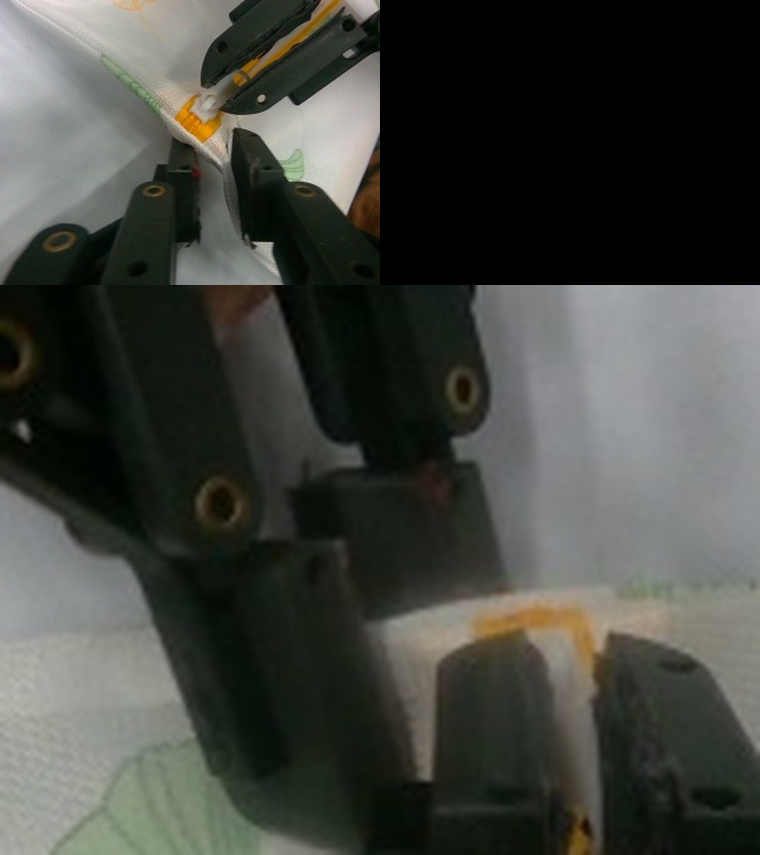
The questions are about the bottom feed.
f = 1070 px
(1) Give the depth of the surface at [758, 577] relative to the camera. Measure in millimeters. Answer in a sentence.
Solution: The estimated depth of the surface at [758, 577] from the camera is 157 mm.
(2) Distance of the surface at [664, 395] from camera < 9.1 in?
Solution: yes
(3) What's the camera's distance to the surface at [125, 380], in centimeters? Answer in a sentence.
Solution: The surface at [125, 380] sits 10.0 cm from the camera.
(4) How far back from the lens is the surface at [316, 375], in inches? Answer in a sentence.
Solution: The distance between the lens and the surface at [316, 375] is 5.2 in.
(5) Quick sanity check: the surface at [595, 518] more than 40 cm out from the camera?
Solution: no
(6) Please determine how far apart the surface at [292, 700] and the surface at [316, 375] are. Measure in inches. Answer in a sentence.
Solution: The segment joining the surface at [292, 700] and the surface at [316, 375] has a length of 1.7 in.
